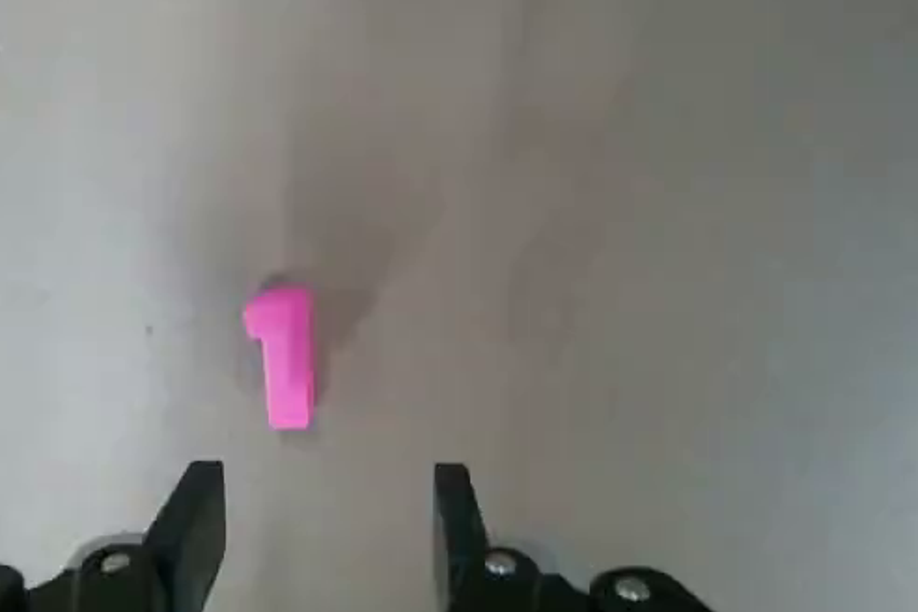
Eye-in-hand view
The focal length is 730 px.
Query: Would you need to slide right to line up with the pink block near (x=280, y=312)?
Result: No
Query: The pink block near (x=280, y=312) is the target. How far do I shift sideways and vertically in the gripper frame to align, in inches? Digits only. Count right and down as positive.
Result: -0.6, -1.3
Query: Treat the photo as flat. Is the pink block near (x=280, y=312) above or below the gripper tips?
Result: Above
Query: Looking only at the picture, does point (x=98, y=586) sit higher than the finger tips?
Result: No
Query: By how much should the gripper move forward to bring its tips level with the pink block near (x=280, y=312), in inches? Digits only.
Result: 1.6
